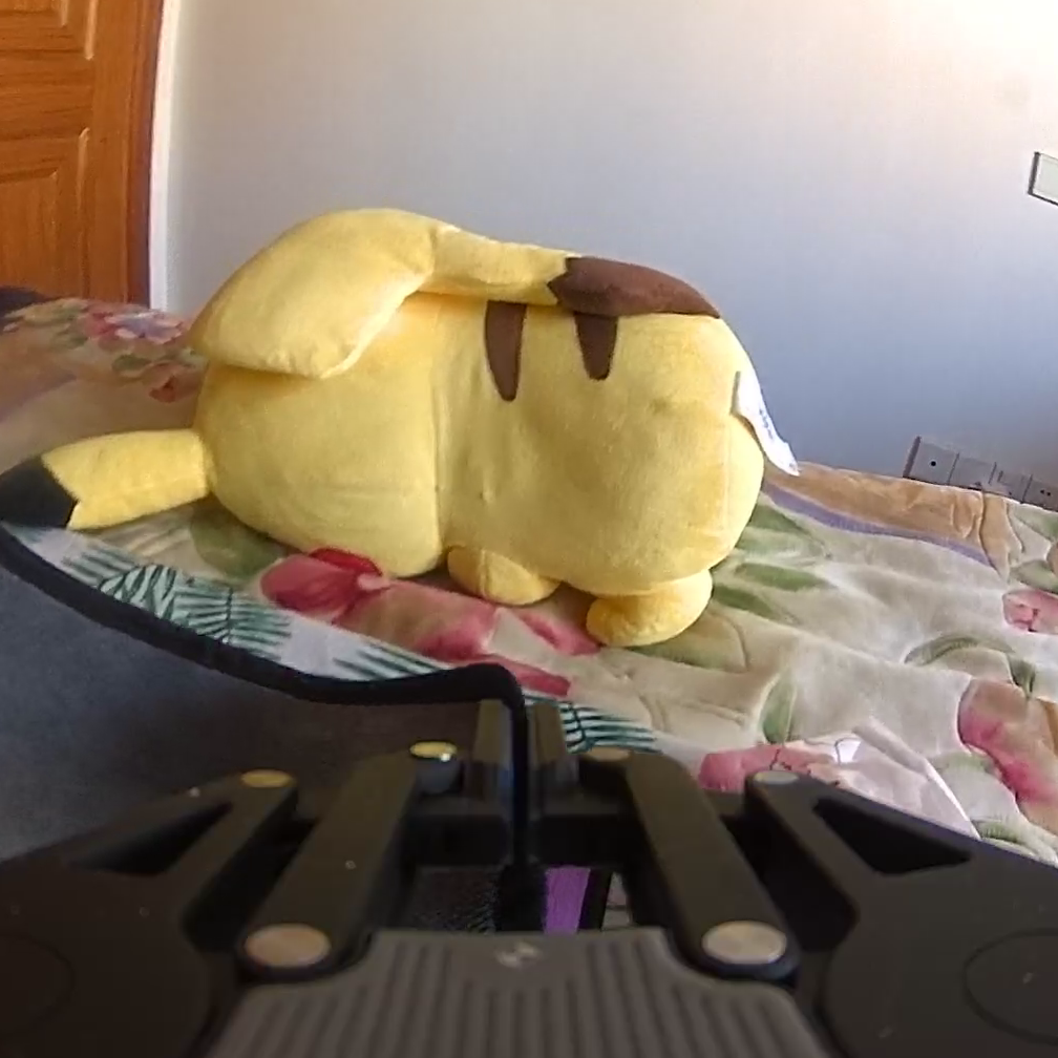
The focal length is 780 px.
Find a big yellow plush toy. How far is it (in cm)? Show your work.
Pixel: (420, 394)
Edge pixels: (368, 558), (438, 223)
Size in the image = sqrt((438 - 368)**2 + (558 - 223)**2) = 342 px
Actual size ~ 21.7 cm
Depth = focal length * actual size / size in the image = 780 * 21.7 / 342 = 49.5 cm
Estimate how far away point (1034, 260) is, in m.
1.117
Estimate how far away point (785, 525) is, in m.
0.618
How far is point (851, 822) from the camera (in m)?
0.075
